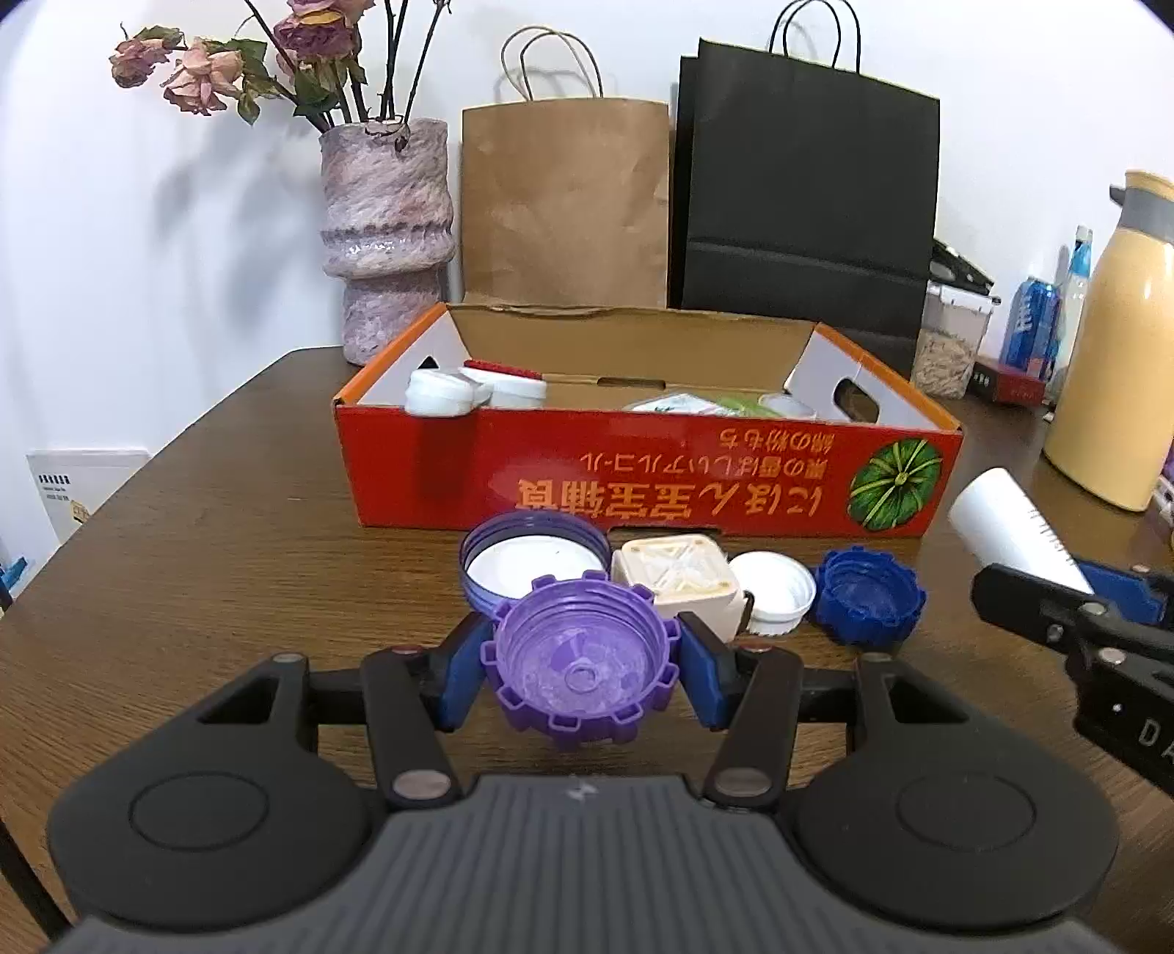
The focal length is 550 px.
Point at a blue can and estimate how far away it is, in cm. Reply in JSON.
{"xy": [1032, 323], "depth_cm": 52.2}
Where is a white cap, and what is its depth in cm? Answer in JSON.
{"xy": [775, 591], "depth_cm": 22.1}
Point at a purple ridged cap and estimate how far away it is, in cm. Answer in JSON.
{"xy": [580, 661], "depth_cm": 13.6}
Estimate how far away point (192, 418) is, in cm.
65.0
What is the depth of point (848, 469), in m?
0.256
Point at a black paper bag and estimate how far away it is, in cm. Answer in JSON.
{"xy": [804, 199], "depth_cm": 41.9}
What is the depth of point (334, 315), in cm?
58.4
